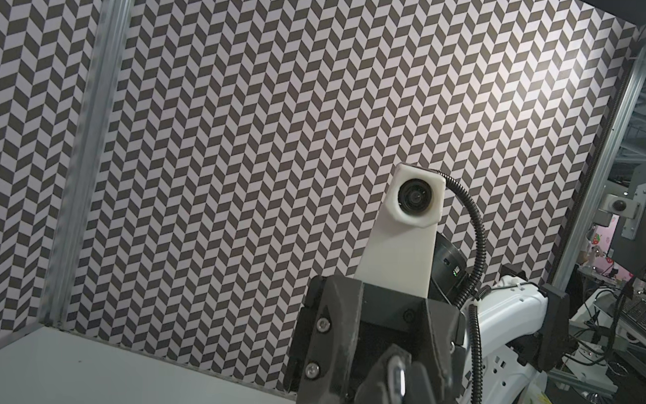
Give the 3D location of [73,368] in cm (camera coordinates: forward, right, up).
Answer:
(69.6, -43.0, -27.5)

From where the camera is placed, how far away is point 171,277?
2.648 ft

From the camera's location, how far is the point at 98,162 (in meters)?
0.781

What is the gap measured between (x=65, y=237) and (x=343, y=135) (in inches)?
23.37

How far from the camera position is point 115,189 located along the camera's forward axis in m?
0.791

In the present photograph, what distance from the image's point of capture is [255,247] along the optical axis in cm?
77.3

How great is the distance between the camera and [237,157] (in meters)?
0.747

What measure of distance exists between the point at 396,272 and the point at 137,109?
0.722m

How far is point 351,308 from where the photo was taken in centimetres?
16.8

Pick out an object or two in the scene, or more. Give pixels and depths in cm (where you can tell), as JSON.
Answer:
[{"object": "thin silver metal shackle", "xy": [400, 383], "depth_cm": 8.4}, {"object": "black ribbed cable", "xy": [479, 260]}, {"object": "black-and-white chevron-patterned wall", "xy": [285, 99], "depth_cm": 71.3}, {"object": "pale grey tabletop", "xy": [52, 394], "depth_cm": 64.1}]

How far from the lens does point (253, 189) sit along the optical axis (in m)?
0.753

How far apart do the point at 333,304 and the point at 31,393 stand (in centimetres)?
68.5

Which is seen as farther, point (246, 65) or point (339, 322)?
point (246, 65)

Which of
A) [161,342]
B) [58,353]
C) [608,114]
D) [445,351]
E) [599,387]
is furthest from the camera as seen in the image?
[599,387]

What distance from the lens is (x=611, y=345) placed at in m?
0.471

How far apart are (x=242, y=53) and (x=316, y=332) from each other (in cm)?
64.6

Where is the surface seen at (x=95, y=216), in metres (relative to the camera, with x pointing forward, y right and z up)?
(0.805, -0.460, -0.029)

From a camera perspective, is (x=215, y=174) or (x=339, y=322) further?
(x=215, y=174)
